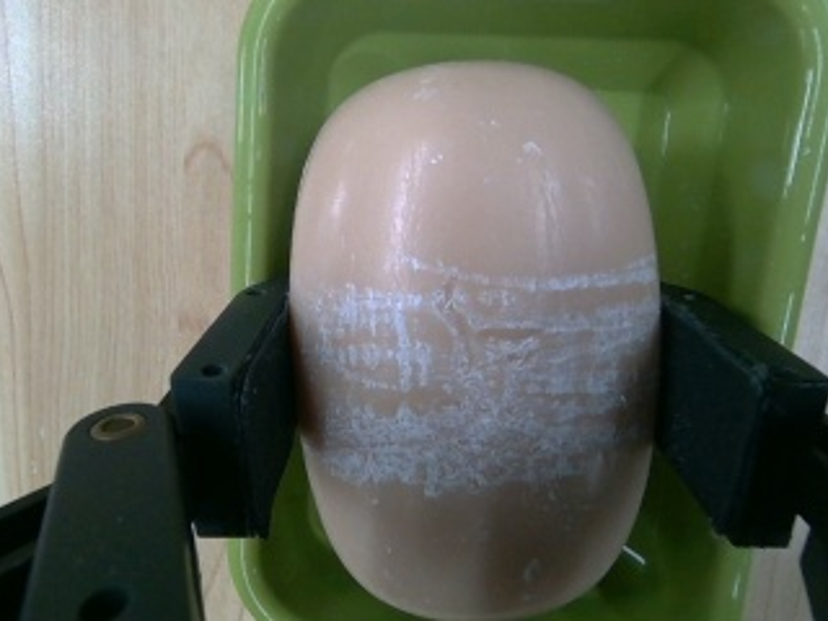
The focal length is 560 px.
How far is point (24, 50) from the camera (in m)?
0.131
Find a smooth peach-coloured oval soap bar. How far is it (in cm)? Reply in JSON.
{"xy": [474, 278], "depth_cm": 6.6}
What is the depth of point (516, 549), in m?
0.074
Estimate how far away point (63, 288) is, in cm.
14.2
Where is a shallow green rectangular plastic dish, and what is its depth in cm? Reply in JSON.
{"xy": [718, 73], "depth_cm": 9.2}
